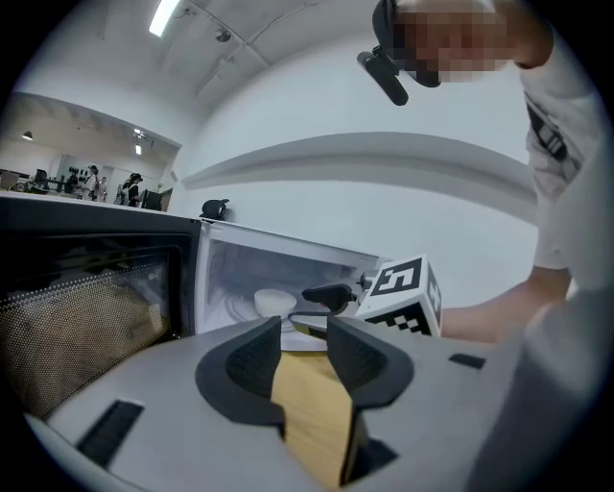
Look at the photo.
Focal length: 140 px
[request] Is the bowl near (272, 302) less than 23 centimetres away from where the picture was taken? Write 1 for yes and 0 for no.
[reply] 0
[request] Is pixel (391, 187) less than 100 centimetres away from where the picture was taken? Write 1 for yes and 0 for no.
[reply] 1
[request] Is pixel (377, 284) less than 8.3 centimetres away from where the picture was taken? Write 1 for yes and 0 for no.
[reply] 0
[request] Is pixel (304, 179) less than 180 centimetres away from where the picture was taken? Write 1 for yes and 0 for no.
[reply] 1
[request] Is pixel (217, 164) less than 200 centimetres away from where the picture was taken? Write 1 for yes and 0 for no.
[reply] 1
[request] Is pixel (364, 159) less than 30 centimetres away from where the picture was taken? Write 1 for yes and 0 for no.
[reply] 0
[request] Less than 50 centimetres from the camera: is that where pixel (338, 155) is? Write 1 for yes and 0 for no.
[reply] 0
